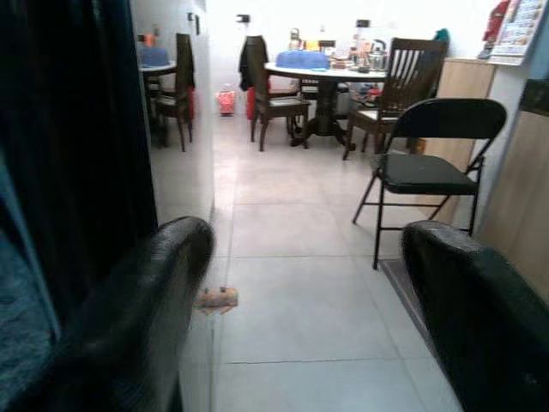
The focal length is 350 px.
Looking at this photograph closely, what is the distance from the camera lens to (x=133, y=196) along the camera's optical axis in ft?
0.852

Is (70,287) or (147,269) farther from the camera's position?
(70,287)

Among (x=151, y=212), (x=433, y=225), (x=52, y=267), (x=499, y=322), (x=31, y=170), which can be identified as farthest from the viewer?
(x=151, y=212)

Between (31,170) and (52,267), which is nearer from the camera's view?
(31,170)

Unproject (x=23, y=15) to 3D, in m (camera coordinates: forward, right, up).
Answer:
(0.177, -0.130, 0.097)

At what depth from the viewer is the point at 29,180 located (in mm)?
206

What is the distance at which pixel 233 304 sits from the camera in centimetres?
131.2

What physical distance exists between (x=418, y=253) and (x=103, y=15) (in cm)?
22.5

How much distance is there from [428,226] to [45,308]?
0.915 feet

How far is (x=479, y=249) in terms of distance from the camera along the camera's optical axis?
0.075m

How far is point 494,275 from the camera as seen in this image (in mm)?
66

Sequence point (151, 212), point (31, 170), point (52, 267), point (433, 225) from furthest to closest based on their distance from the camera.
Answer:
point (151, 212)
point (52, 267)
point (31, 170)
point (433, 225)

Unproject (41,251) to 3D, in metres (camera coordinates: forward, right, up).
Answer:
(0.228, -0.155, -0.032)

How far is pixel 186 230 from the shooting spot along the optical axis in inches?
3.47

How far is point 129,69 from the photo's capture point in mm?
231

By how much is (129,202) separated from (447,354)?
0.774ft

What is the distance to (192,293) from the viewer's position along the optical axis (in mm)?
88

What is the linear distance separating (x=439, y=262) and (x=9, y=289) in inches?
11.02

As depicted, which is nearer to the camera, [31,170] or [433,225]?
[433,225]

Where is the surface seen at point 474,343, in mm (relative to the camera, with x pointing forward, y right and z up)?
(69, 41, -29)

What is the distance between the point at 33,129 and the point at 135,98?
0.222 ft

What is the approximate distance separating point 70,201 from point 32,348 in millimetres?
133

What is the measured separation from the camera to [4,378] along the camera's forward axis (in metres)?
0.252
